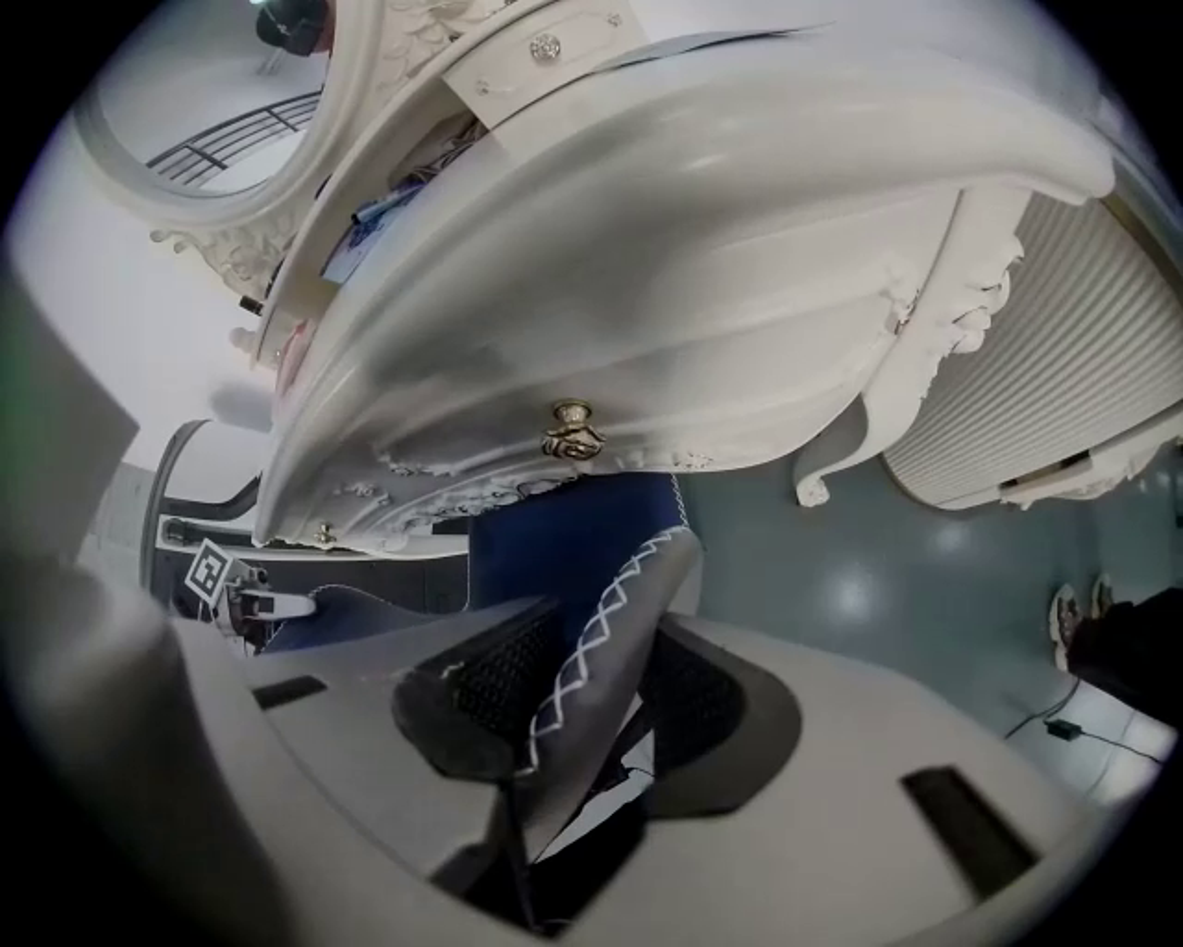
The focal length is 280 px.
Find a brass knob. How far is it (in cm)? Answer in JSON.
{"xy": [573, 442], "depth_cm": 13.0}
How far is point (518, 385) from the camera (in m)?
0.109
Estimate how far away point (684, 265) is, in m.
0.062
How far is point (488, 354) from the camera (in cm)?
8.9
